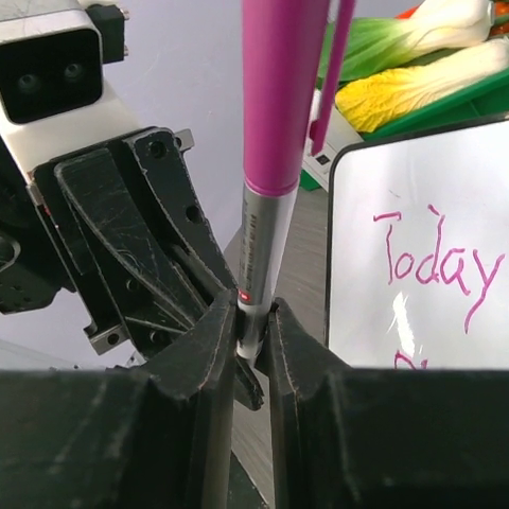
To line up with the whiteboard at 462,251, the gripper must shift right.
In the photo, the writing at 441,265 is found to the right of the gripper.
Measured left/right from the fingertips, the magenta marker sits 0.6 cm to the right.
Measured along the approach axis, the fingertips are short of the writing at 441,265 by 8.4 cm.
